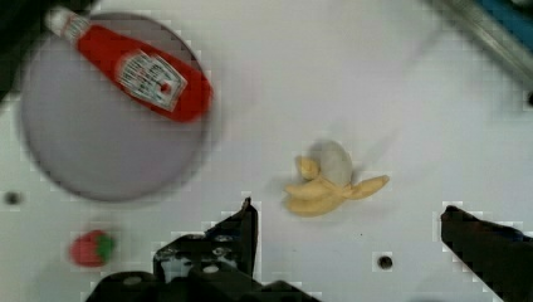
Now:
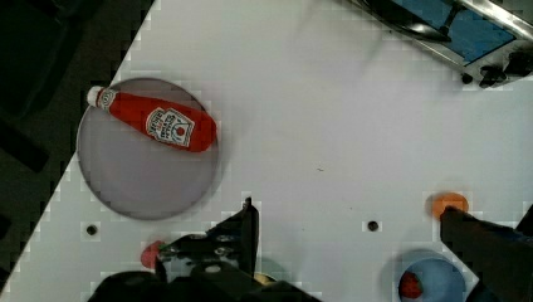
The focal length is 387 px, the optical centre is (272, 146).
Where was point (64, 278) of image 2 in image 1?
out of view
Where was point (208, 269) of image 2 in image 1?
on the gripper
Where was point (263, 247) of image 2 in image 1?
hidden
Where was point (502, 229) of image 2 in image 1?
on the gripper
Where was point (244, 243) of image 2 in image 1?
on the gripper
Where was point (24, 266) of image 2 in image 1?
out of view
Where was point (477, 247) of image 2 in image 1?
on the gripper
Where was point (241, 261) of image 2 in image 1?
on the gripper
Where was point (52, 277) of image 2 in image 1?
out of view
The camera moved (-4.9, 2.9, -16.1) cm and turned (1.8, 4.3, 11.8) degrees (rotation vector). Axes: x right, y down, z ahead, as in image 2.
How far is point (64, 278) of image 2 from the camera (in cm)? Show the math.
Same point in image 1: out of view, so can't triangulate
Depth by eye ≈ 61.2 cm
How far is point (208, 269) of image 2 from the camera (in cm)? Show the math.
Same point in image 1: it moves with the camera, so can't triangulate
Depth by eye ≈ 10.1 cm
